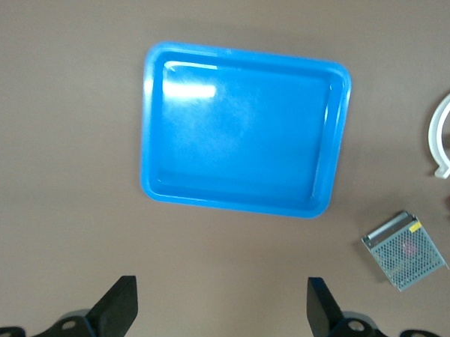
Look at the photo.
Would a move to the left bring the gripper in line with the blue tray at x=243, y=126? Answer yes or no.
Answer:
no
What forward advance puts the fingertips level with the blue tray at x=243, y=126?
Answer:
The fingertips would draw level with the blue tray at x=243, y=126 after a forward move of 35.9 cm.
